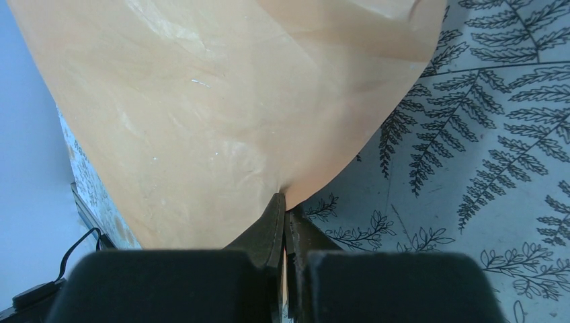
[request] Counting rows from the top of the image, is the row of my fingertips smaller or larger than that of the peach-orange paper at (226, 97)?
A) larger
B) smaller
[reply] A) larger
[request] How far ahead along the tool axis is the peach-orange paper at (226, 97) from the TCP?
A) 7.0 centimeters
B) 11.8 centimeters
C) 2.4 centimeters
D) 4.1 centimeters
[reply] D) 4.1 centimeters
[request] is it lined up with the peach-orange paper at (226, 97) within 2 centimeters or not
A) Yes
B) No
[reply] B) No
